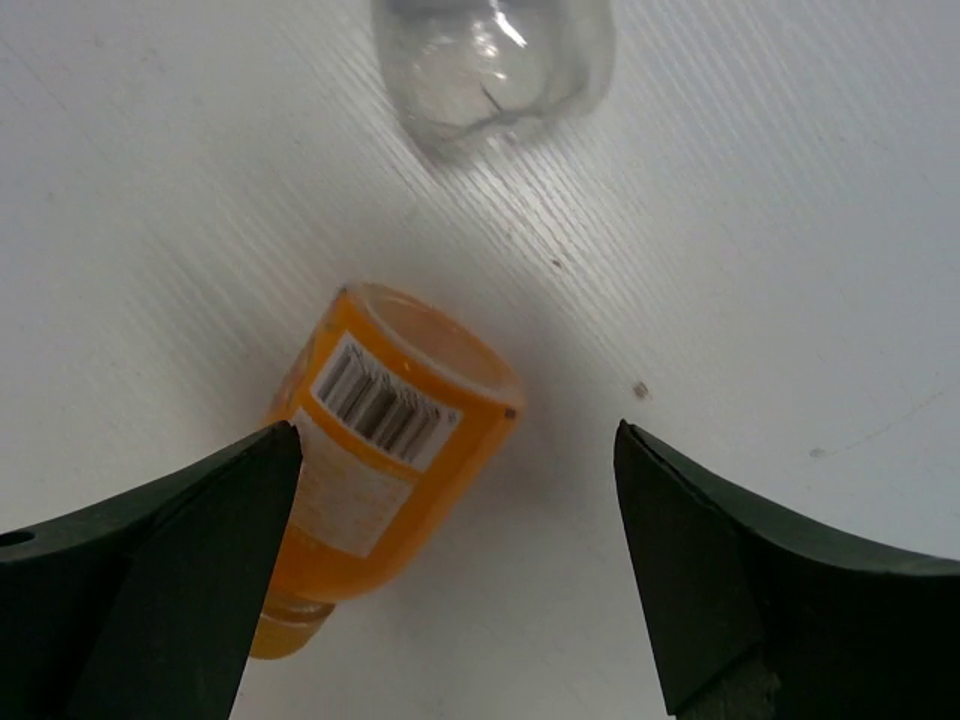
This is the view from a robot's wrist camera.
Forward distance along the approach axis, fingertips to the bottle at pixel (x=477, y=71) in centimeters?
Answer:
around 11.2 centimeters
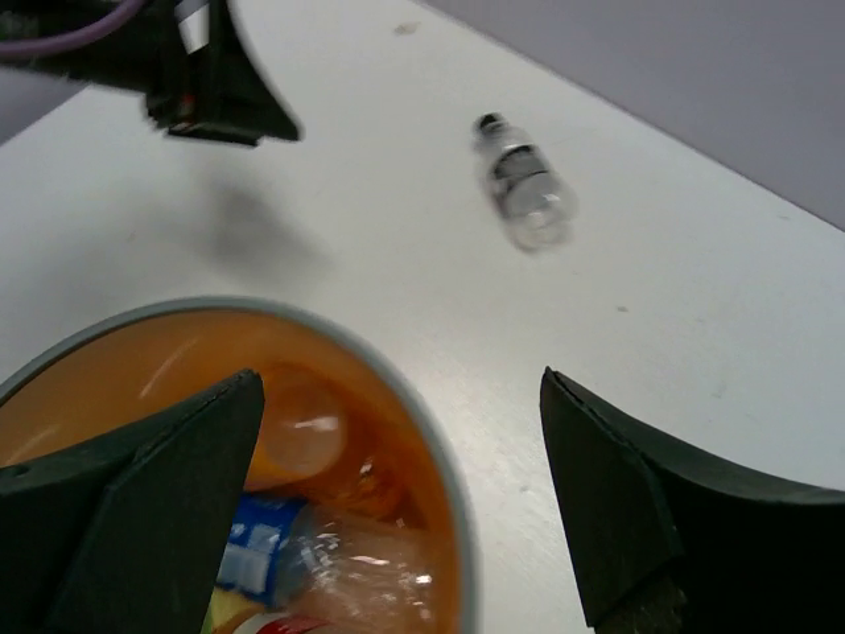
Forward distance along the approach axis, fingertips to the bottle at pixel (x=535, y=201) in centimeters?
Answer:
around 32.3 centimeters
